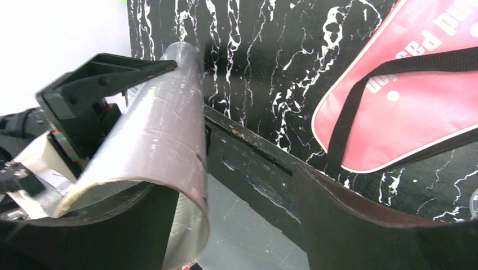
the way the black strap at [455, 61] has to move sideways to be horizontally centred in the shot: left.
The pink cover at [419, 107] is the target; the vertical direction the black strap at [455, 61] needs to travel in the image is down.
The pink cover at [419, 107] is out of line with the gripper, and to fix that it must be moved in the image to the left.
